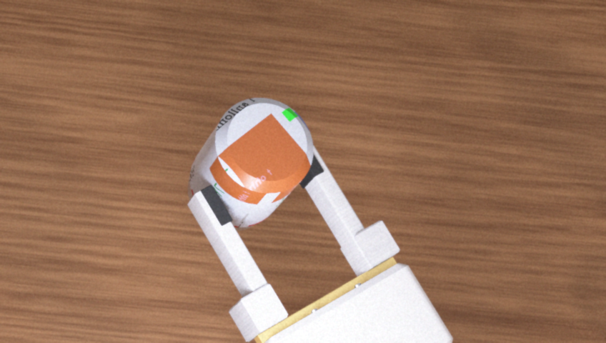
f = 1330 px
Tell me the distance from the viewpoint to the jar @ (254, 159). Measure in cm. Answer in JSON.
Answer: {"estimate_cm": 80.4}
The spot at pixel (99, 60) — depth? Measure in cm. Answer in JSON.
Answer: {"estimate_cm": 111.1}
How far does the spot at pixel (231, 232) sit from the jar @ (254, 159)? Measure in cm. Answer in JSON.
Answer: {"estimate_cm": 5.2}
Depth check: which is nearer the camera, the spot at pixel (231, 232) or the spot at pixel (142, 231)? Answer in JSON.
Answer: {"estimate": "spot at pixel (231, 232)"}
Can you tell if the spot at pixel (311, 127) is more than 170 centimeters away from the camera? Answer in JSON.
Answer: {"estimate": false}
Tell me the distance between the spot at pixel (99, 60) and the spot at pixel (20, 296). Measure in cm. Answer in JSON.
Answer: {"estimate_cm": 21.5}
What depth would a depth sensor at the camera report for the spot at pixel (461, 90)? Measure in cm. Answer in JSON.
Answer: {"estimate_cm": 114.8}
